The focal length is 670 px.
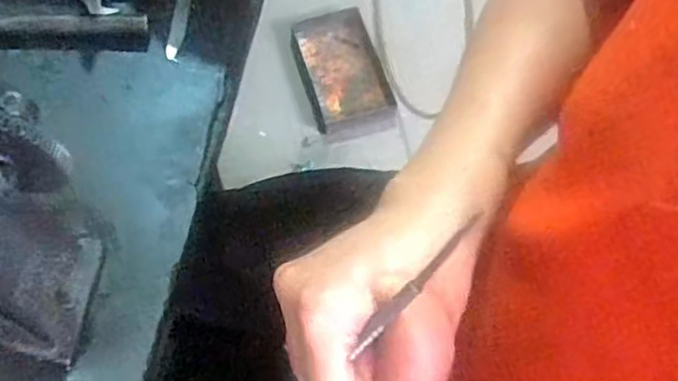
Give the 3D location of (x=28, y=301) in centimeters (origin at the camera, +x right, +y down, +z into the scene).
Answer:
(-19.5, 6.8, 39.0)

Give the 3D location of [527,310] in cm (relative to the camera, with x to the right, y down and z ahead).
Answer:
(8.3, 5.6, 32.2)

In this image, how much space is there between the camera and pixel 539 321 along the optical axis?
12.31 inches

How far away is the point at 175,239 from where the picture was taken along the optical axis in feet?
1.428

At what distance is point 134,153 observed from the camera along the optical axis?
465mm

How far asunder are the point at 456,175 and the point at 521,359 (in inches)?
3.66

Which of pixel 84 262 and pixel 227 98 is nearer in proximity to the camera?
pixel 84 262

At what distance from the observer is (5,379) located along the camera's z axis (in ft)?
1.223

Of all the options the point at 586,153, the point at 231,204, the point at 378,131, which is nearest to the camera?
the point at 586,153

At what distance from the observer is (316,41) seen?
1.267 metres

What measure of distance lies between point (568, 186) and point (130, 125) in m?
0.305

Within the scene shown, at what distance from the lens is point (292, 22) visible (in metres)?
1.254

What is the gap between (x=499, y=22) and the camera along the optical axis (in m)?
0.393

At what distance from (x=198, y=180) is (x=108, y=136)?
7.7 centimetres

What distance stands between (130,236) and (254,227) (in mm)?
170

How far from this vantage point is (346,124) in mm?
1206

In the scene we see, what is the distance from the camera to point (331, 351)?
10.78 inches

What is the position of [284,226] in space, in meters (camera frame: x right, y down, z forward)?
(-0.051, 0.033, 0.602)

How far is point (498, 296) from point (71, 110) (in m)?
0.322

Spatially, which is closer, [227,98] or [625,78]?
[625,78]

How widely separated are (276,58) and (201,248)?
74.0 cm

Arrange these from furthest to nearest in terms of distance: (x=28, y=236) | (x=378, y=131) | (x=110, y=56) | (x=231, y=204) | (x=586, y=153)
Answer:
(x=378, y=131), (x=231, y=204), (x=110, y=56), (x=28, y=236), (x=586, y=153)

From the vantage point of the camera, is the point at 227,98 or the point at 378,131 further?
the point at 378,131
